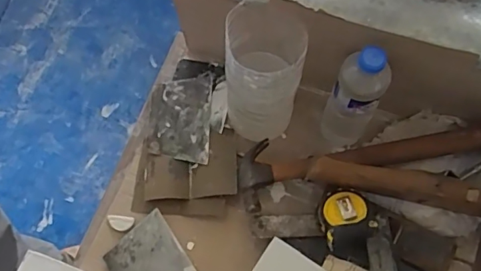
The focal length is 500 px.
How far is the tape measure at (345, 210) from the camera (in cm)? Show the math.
Endpoints: (317, 210), (368, 210)
True size ≈ 6.9 cm
Size in pixels = 368 - 317 = 51 px
Depth = focal length × true size / size in pixels = 500 × 6.9 / 51 = 67.6 cm
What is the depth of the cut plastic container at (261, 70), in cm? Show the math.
Endpoints: (259, 1), (259, 141)
True size ≈ 18.8 cm
Size in pixels = 141 - 1 = 140 px
Depth = focal length × true size / size in pixels = 500 × 18.8 / 140 = 67.1 cm
